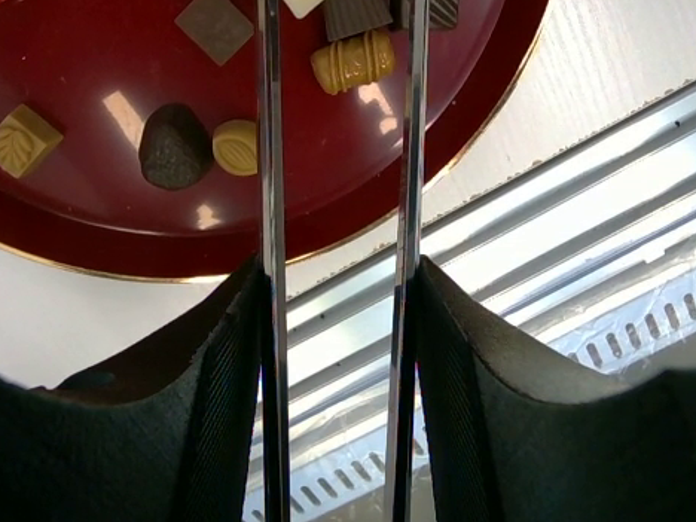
[request] If you faced the camera, which of your ears, left or right, would be nearer to the tan ribbed round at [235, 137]?
[reply] Right.
[request] Which direction, left or right, would a camera pan that heads toward the round glossy red plate at [87, 48]?
[reply] Left.
[request] Which vertical edge of the frame is the closest one to the tan ribbed round, left or right?
[reply] Left.
[request] Cropping away the half of the image without the part of the round glossy red plate at [87, 48], which half would be kept, left or right?
[reply] Left.
